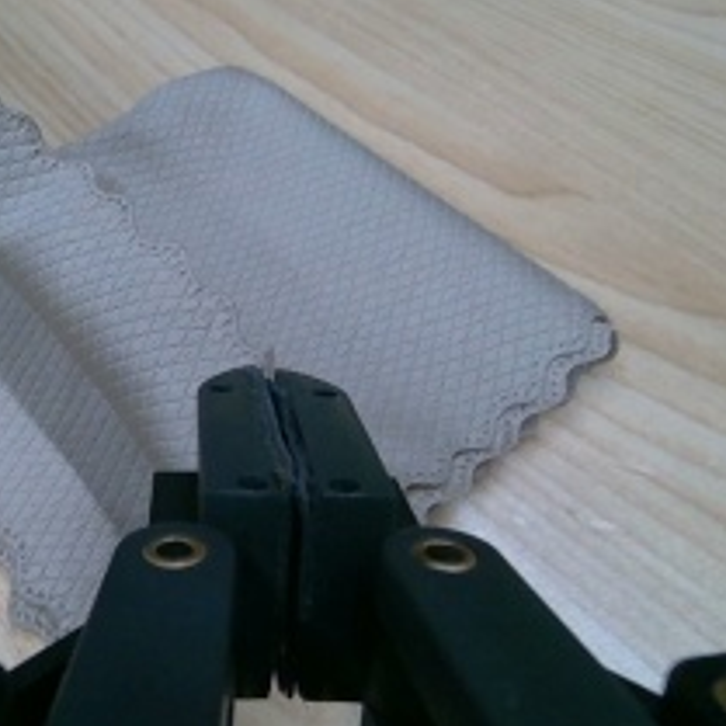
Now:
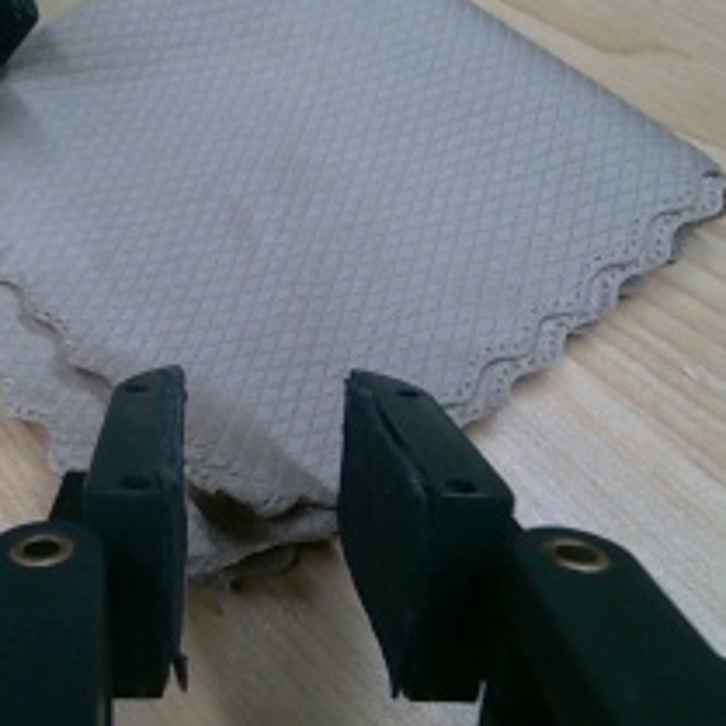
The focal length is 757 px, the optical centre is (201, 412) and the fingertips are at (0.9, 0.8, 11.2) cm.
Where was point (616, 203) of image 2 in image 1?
[518, 346]
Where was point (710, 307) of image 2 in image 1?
[596, 447]
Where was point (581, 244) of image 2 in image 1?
[488, 385]
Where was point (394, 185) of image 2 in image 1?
[321, 328]
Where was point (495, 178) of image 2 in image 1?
[410, 323]
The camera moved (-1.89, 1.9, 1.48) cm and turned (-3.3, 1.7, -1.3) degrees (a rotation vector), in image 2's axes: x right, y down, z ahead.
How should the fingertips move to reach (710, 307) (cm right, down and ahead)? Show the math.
In image 1: (596, 447)
Lens distortion: small
With the camera's turn undone = (596, 447) rotated by (3.3, -1.7, 1.3) degrees = (567, 412)
Shift in x = 567 − 710 = -143 px
Pixels from centre = 567 − 201 = 366 px
Depth = (focal length × move right − pixels from centre × move ahead) / shift = (757 × (-1.89) − 366 × 1.48) / (-143) = (-1430.73 − 541.68) / (-143) = -1972.41 / (-143) = 13.8 cm
Right of the camera = (x − centre x) × depth / focal length = (710 − 201) × 13.8 / 757 = 9.3 cm
Down from the camera = (y − centre y) × depth / focal length = (307 − 412) × 13.8 / 757 = -1.9 cm
Offset = (right, down, depth) − fingertips = (9.3, -1.9, 13.8) − (0.9, 0.8, 11.2) = (8.4, -2.7, 2.6) cm
Between the fingers? no
